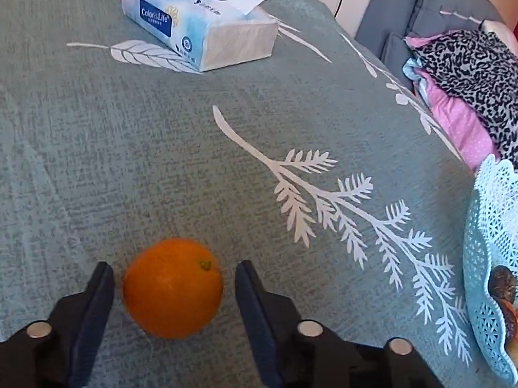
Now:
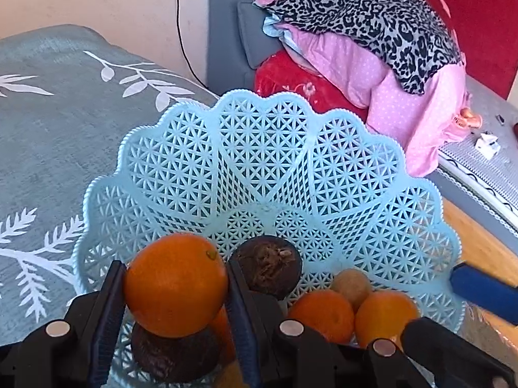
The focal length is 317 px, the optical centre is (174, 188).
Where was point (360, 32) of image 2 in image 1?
[487, 113]
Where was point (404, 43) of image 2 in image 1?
[517, 141]
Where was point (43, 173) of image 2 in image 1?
[365, 144]
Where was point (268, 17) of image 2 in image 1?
[412, 59]
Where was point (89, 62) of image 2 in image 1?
[347, 46]
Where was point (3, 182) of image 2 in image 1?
[331, 134]
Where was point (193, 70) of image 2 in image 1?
hidden
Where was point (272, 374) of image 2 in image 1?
on the gripper
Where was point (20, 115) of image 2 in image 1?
[313, 68]
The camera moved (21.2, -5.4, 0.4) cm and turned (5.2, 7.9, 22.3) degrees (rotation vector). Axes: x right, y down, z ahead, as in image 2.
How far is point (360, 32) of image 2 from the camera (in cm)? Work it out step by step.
In image 1: (487, 113)
Lens distortion: too large to triangulate
Estimated depth ~ 89.8 cm
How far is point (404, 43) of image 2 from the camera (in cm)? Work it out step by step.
In image 1: (517, 141)
Lens distortion: too large to triangulate
Estimated depth ~ 77.8 cm
